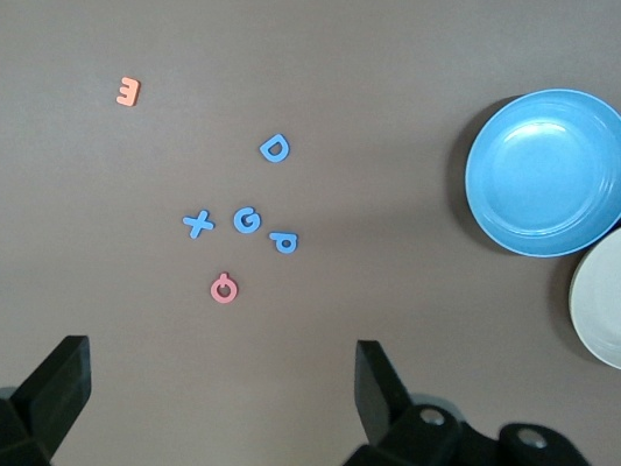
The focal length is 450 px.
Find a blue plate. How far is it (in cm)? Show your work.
Pixel: (544, 157)
Endpoints: (542, 91), (542, 256)
Span in the image = 256 - 91 = 165 px
True span ≈ 19.7 cm
Depth = focal length · true span / span in the image = 450 · 19.7 / 165 = 53.7 cm
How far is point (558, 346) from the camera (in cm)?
57.5
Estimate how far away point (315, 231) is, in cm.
55.9
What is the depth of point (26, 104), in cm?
53.3
